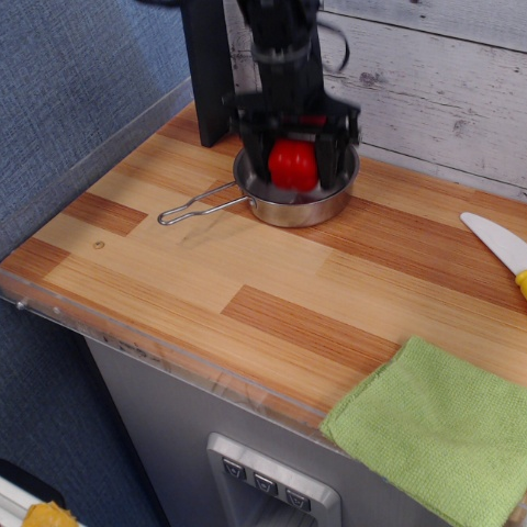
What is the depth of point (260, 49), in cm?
43.7
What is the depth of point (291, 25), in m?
0.42
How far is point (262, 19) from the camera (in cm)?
42.2
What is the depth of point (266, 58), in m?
0.43
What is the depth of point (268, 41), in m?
0.43
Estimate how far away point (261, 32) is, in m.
0.43
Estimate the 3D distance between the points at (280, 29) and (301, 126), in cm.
7.9
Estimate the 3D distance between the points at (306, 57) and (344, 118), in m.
0.05
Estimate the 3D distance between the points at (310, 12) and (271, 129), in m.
0.09
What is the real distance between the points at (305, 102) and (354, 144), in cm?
4.4
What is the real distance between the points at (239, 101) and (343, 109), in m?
0.08
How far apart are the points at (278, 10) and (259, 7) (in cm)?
1.2
